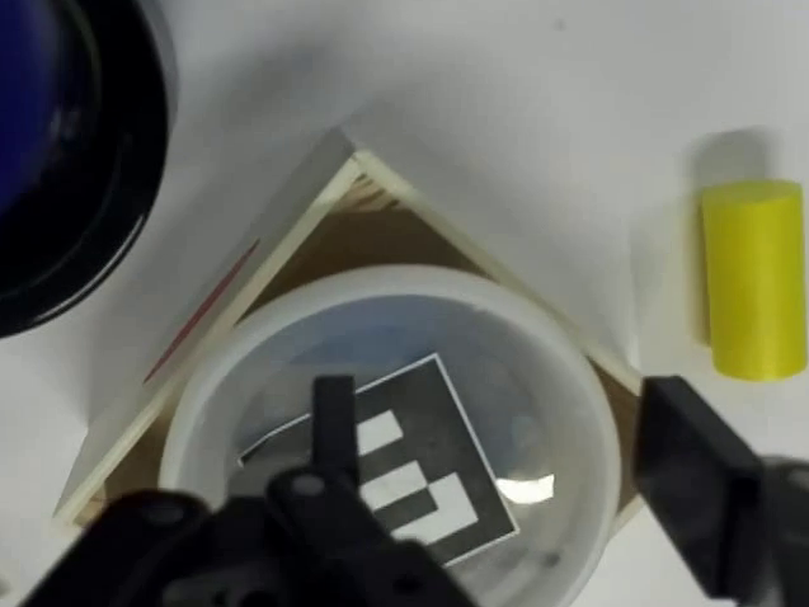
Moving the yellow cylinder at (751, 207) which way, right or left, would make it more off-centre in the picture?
right
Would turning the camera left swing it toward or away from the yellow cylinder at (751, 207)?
away from
